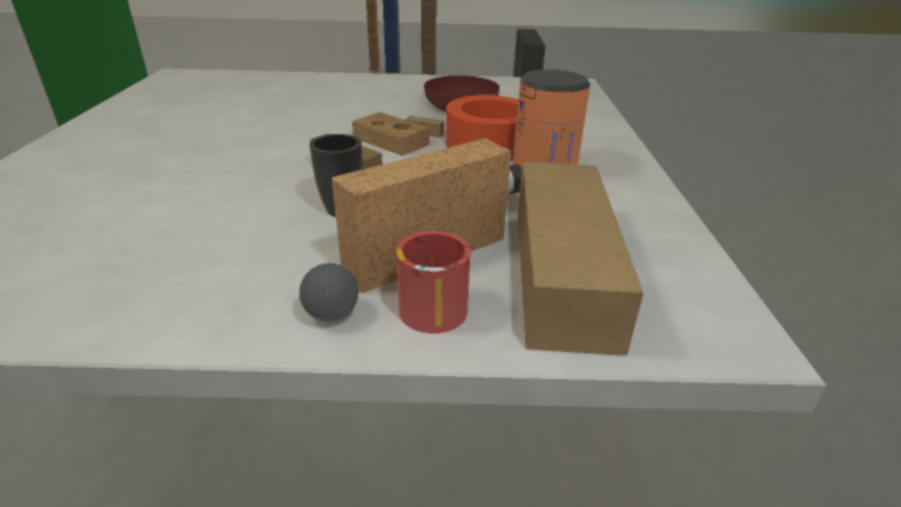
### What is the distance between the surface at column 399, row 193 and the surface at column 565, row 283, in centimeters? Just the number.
14.2

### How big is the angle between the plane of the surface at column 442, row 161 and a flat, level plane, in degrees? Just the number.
1

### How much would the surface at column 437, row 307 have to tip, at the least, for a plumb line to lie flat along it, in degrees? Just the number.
0

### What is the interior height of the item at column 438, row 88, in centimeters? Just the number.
3.1

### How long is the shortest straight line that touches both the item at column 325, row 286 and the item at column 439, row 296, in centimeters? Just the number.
2.9

